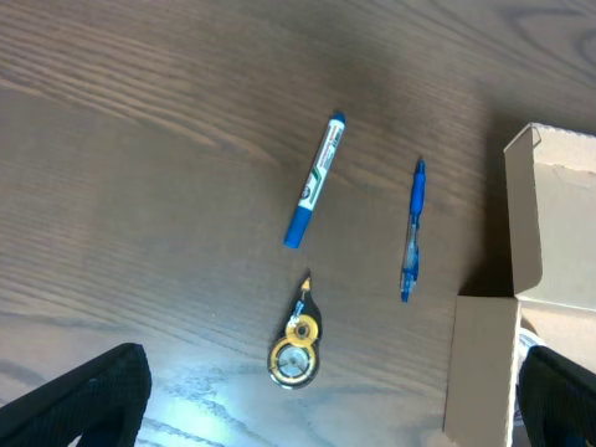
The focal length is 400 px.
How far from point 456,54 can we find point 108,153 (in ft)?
1.219

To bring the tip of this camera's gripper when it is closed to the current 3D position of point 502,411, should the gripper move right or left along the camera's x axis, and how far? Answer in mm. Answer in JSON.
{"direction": "right", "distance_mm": 151}

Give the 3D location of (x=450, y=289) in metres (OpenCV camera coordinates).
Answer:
(0.153, 0.066, 0.393)

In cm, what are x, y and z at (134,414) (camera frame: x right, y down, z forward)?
(-3.7, 4.3, 9.4)

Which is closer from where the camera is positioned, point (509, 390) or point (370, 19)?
point (509, 390)

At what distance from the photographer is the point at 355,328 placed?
381 mm

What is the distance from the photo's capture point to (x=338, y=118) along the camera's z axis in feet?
1.303

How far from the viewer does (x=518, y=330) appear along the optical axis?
0.997 feet

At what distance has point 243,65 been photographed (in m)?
0.407

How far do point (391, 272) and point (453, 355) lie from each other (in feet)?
0.327

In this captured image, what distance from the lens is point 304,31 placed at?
418 millimetres

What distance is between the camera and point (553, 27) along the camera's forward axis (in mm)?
446

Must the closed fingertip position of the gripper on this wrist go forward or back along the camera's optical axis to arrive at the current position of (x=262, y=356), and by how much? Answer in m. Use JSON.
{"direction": "forward", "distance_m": 0.276}

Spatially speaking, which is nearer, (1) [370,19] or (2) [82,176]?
(2) [82,176]

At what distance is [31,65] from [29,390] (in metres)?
0.289

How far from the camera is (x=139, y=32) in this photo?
403 mm

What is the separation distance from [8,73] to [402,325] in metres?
0.435

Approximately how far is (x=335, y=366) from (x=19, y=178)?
13.04 inches

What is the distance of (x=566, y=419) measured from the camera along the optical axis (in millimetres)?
73

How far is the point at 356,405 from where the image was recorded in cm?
37.1

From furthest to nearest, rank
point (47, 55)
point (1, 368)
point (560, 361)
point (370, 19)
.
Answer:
point (370, 19), point (47, 55), point (1, 368), point (560, 361)

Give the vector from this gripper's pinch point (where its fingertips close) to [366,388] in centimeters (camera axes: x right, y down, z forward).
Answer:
(5.8, 12.1, 27.9)

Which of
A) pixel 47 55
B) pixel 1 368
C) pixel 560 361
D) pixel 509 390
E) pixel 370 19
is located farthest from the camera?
pixel 370 19

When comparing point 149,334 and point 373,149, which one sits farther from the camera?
point 373,149

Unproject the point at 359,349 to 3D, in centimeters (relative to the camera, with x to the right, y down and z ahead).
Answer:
(5.9, 11.9, 37.8)

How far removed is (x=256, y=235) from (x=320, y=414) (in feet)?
0.574

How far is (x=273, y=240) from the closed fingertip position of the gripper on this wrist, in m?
0.293
